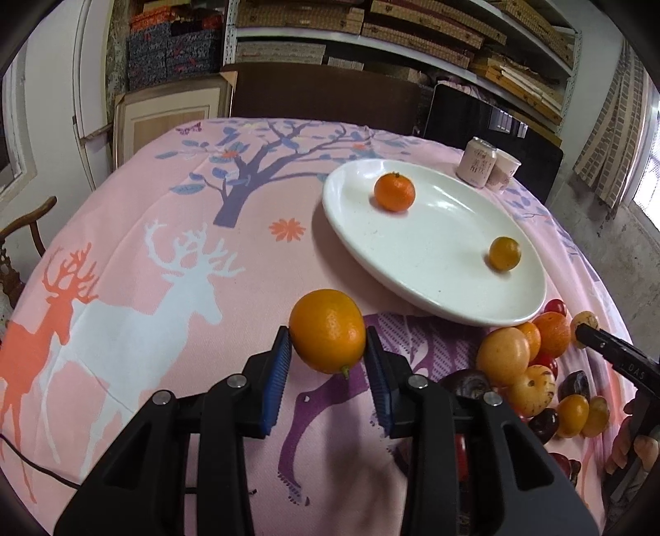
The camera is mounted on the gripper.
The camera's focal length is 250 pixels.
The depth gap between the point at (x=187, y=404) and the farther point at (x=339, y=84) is 80.5 cm.
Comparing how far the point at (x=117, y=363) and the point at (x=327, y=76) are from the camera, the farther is the point at (x=327, y=76).
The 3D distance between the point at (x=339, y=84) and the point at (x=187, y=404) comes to 117.5 cm.
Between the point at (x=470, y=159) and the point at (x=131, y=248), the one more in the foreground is the point at (x=131, y=248).
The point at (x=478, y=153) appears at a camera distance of 37.0 cm.
